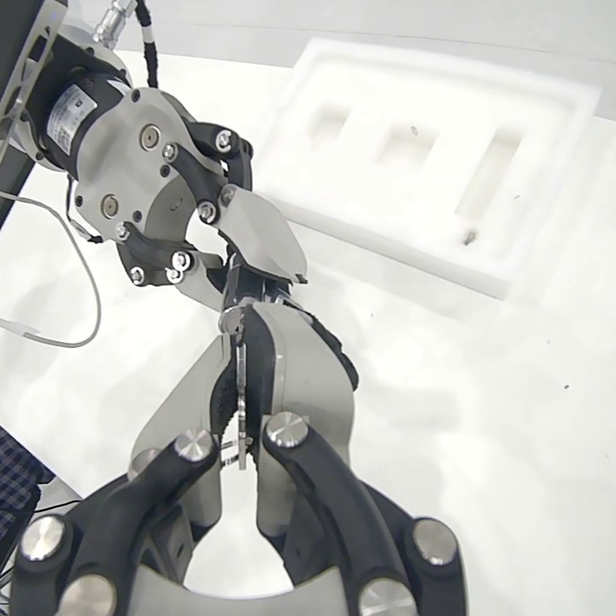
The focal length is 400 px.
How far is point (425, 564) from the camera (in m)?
0.07
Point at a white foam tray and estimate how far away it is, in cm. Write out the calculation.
Position in the image: (432, 162)
Edge pixels: (378, 252), (451, 57)
Size in pixels = sqrt((451 - 378)^2 + (252 - 57)^2) = 208 px
True size ≈ 21.0 cm
Depth = focal length * true size / size in pixels = 400 * 21.0 / 208 = 40.4 cm
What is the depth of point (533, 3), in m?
1.01
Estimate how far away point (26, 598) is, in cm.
6.3
